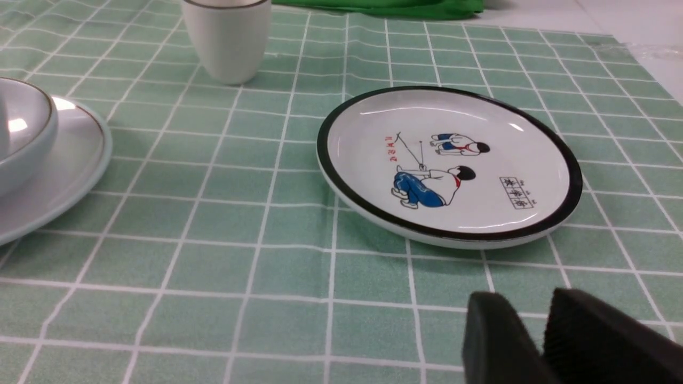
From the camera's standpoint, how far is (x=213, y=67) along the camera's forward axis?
0.42 m

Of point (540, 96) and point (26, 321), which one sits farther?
point (540, 96)

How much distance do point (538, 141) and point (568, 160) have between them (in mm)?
30

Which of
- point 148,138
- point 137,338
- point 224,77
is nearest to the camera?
point 137,338

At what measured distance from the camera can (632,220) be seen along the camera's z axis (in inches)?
12.56

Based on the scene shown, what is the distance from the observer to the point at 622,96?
44.2 cm

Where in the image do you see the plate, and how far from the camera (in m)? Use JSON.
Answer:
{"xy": [69, 170], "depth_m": 0.305}

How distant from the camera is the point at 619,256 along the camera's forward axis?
0.966ft

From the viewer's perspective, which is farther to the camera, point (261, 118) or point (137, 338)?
point (261, 118)

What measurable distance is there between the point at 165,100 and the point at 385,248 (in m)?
0.23

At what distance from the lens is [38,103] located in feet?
1.05

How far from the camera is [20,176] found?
0.931 ft

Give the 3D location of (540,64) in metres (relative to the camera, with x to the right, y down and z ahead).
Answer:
(0.188, -0.136, 0.483)

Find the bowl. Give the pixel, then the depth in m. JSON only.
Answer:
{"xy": [27, 128], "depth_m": 0.319}

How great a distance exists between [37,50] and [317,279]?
0.36 m

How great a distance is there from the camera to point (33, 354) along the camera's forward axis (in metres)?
0.23

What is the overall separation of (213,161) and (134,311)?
12.5 cm

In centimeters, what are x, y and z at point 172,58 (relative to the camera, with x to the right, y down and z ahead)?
(-16.3, -13.1, 44.5)

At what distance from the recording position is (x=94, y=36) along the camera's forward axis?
46.8cm
